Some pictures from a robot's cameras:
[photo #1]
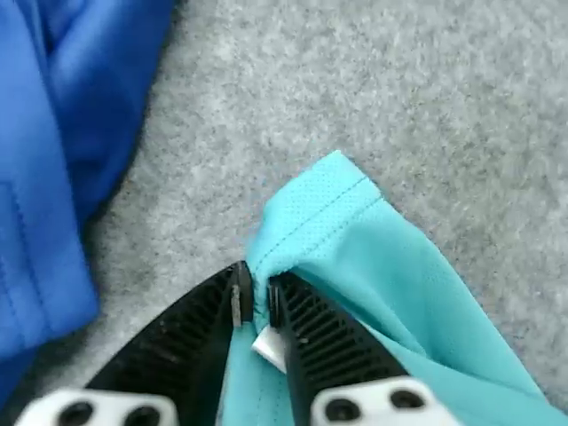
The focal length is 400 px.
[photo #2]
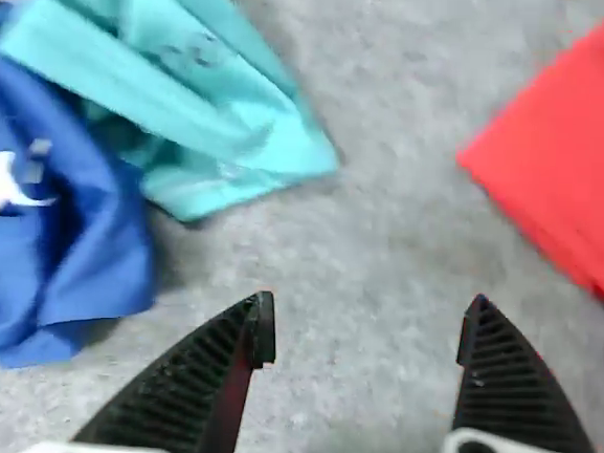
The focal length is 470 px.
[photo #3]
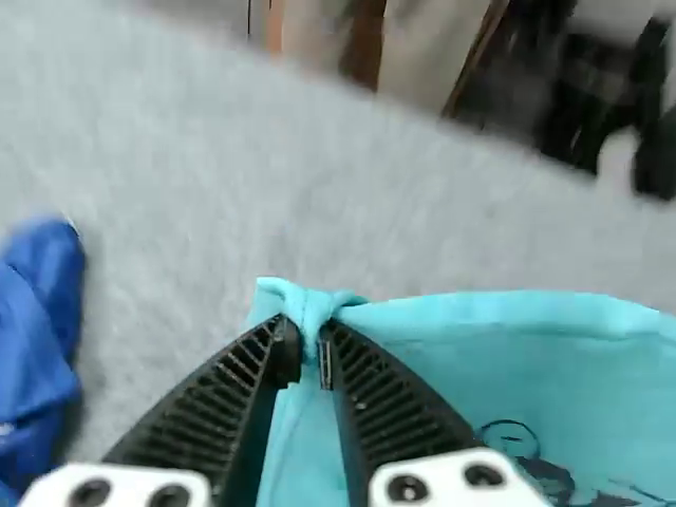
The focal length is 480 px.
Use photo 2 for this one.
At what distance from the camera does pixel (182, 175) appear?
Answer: Pixel (182, 175) sits about 22.2 cm away.
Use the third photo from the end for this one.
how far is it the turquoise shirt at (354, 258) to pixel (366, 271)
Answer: Approximately 0.6 cm.
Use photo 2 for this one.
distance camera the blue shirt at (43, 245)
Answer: I'd estimate 19.7 cm.
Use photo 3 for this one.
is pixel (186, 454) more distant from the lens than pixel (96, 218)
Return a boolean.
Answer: False
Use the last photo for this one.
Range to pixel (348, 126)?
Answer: Somewhere near 43.7 cm.
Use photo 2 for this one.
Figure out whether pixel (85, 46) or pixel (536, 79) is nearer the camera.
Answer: Pixel (85, 46), by the look of it.
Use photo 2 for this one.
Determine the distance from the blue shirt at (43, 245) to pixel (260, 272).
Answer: Straight line: 9.4 cm.
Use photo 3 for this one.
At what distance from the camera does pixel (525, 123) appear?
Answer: The depth is 120.4 cm.
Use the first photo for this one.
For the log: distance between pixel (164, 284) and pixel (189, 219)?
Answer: Straight line: 2.4 cm.
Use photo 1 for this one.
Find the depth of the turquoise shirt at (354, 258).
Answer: About 13.0 cm.
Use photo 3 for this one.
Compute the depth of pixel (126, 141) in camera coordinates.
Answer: Somewhere near 41.4 cm.
